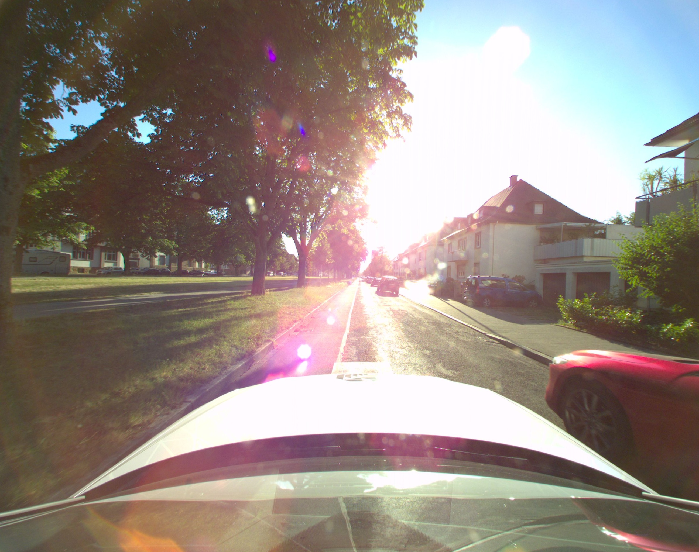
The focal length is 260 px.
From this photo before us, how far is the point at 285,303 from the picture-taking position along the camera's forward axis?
12.4m

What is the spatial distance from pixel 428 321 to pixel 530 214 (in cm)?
2118

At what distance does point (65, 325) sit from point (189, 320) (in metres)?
2.26

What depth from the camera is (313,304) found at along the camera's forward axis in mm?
12788

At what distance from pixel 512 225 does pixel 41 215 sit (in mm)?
40645

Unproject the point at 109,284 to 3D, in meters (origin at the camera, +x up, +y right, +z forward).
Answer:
(-0.78, -19.34, 20.68)

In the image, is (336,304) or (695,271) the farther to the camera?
(336,304)

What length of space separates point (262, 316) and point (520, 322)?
9.52 metres

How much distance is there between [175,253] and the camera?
1738 inches

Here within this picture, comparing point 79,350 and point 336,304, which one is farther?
point 336,304

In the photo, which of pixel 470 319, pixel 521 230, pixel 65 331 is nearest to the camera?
pixel 65 331

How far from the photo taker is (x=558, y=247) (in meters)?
21.2

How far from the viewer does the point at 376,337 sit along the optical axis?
22.6 ft

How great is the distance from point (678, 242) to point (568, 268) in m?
9.76

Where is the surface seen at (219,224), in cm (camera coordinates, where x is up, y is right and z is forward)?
(346, -952, 1838)

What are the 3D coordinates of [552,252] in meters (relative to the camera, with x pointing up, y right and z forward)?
(1.79, 16.48, 21.73)

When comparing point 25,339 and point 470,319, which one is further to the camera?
point 470,319

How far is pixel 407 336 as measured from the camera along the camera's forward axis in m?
7.03

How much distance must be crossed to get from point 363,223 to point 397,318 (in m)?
18.6

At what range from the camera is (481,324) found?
9908 mm

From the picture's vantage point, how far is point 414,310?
12.6 m

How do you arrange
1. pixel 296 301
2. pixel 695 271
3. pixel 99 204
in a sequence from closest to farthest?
1. pixel 695 271
2. pixel 99 204
3. pixel 296 301

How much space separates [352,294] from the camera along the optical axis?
23764 millimetres
